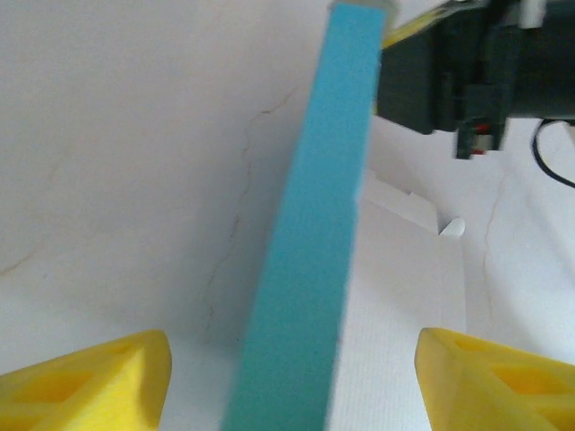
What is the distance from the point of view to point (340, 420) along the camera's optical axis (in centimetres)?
24.7

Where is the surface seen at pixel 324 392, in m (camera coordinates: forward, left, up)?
(0.089, -0.009, -0.044)

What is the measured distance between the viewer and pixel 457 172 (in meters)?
0.374

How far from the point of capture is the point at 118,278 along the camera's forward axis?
0.213 meters

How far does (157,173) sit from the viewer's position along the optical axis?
0.240m

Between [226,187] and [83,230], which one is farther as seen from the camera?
[226,187]

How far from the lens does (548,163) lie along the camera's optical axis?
456 mm

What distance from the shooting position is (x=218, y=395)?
21.9cm

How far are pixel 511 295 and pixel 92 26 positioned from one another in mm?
434

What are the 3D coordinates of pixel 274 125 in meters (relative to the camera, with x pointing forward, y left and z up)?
(0.292, 0.010, 0.073)

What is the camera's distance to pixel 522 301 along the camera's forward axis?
0.362 m

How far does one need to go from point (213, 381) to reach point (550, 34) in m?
0.256

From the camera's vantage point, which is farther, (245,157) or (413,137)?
(413,137)

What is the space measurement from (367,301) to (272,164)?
13.1 cm

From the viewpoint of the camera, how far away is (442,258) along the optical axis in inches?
13.03

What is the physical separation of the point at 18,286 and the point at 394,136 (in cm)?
31.6

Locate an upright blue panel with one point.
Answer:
[313,251]

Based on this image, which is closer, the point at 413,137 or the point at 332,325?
the point at 332,325
